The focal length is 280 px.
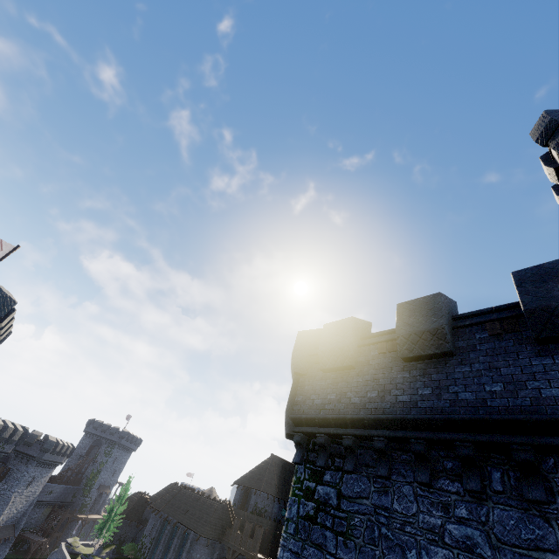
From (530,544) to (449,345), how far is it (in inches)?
146

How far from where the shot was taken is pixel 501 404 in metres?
5.89

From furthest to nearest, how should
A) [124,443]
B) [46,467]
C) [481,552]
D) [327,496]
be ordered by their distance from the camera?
1. [124,443]
2. [46,467]
3. [327,496]
4. [481,552]

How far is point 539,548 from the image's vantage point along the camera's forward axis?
4.74 m

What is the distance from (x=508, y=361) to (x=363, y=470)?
455cm

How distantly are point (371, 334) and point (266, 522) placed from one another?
43.1 metres

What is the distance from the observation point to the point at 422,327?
777 cm

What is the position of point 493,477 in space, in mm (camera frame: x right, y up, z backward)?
(4339, -4004, -5656)

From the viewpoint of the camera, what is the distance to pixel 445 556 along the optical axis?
5457mm

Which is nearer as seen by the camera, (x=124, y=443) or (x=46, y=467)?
(x=46, y=467)

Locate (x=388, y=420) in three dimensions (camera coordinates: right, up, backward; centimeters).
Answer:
(287, -372, -737)

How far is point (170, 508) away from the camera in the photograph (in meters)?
38.8

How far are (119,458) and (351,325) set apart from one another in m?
89.1

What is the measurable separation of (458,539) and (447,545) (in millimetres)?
263

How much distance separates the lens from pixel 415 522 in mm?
6090

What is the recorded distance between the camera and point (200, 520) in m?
33.9

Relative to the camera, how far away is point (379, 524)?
6527 mm

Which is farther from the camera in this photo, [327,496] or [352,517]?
[327,496]

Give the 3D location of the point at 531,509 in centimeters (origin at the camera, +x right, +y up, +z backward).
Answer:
(456, -416, -505)

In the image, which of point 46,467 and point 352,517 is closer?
point 352,517

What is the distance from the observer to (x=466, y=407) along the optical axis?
20.7 ft

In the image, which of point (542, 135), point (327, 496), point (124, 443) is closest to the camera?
point (327, 496)

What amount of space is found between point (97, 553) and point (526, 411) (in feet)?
189
